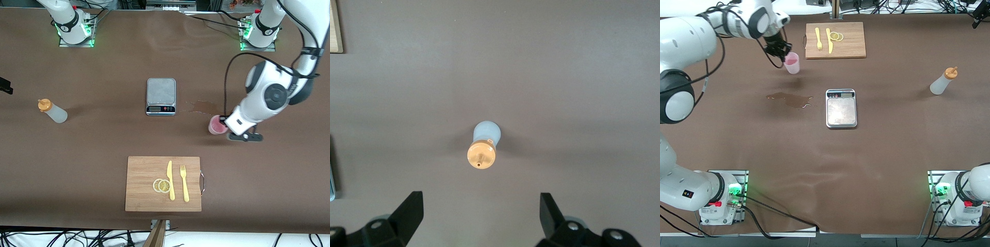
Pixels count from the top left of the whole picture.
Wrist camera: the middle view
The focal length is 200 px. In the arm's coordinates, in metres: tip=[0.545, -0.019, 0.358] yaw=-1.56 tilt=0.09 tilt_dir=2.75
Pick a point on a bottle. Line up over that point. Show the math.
Bottle: at (483, 143)
Where the gripper would land: (495, 119)
Gap right in the picture ≈ -0.016 m
Gap up in the picture ≈ -0.015 m
Picture right, in the arm's axes = (cos(yaw), sin(yaw)) = (cos(-1.56), sin(-1.56)) = (0.011, -1.000)
Picture up, in the arm's axes = (-sin(yaw), cos(yaw)) = (1.000, 0.011)
Move = gap right × picture right + gap up × picture up = -0.016 × (0.011, -1.000) + (-0.015) × (1.000, 0.011) = (-0.015, 0.016) m
Target = tip + move = (0.545, -0.019) + (-0.015, 0.016) = (0.530, -0.003) m
Length of the move = √((-0.015)² + 0.016²) = 0.022 m
Lined up already (within 0.02 m)? 0.022 ≥ 0.02, so no
